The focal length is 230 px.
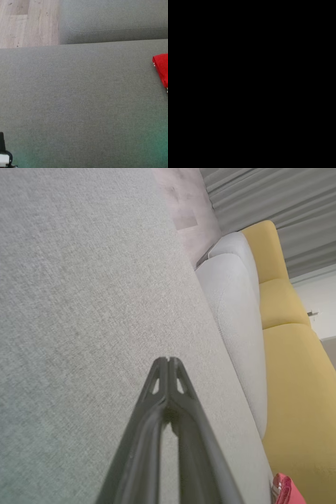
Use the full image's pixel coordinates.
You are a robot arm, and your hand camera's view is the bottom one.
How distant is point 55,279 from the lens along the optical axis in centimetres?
14.3

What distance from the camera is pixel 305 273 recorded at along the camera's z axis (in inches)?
131.25

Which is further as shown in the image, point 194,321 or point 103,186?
point 194,321

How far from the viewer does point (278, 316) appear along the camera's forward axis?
5.721 ft

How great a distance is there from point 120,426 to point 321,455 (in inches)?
34.14

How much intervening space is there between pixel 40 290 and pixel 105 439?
0.10m

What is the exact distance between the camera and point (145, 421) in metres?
0.07

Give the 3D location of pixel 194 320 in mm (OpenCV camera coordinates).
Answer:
(36, -22, 319)

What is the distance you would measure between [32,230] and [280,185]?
373.3cm

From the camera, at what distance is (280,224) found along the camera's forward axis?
10.385 ft

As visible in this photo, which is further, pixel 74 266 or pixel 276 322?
pixel 276 322

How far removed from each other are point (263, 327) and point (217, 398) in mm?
1595

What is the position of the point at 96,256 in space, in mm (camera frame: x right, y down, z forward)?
(-56, -62, 179)

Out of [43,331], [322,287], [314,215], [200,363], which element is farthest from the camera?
[314,215]

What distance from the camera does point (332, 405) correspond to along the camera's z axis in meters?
0.90

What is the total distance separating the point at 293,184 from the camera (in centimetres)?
292.6

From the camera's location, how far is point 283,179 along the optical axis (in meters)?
2.93
